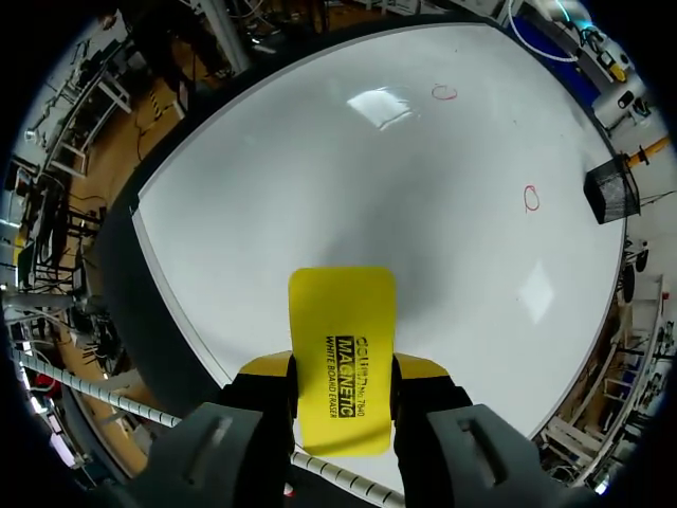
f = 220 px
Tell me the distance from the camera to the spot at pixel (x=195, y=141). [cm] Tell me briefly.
18.8 centimetres, roughly.

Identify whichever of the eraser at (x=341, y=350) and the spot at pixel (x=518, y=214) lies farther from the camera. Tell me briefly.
The spot at pixel (x=518, y=214), it's more distant.

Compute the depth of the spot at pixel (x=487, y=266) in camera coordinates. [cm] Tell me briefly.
16.9 centimetres or so.

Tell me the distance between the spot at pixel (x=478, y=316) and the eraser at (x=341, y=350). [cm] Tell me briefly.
Somewhere around 14.1 centimetres.

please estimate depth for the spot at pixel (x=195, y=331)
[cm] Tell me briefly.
About 16.7 centimetres.

